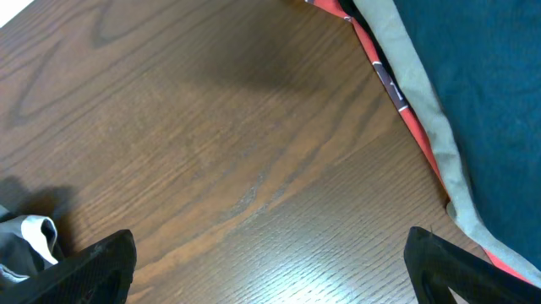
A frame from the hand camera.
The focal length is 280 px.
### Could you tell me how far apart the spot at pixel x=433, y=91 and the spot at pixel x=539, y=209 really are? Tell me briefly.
About 109 mm apart.

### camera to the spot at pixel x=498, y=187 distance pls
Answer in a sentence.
It's about 195 mm away.

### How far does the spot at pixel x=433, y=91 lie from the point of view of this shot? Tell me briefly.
205 mm.

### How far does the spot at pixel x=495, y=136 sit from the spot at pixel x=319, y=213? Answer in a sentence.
It's about 146 mm.

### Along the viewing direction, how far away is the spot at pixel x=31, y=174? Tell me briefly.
302 mm from the camera.

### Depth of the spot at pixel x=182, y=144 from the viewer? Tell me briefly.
Approximately 277 mm.

